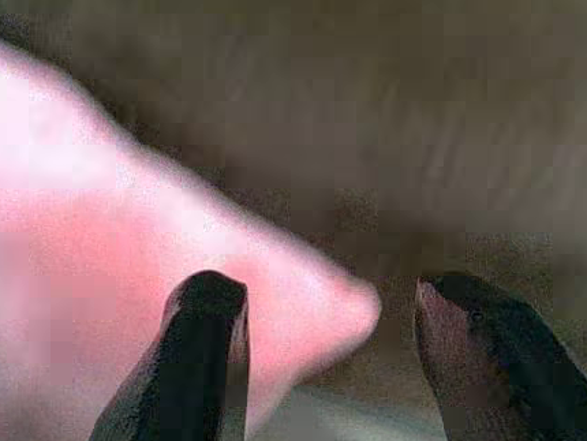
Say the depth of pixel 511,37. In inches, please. approximately 12.6 inches
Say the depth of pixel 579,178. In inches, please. approximately 11.6 inches
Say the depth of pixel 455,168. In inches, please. approximately 11.4 inches
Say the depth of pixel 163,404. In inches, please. approximately 2.4 inches
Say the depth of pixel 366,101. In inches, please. approximately 11.6 inches
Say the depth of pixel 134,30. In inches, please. approximately 12.2 inches
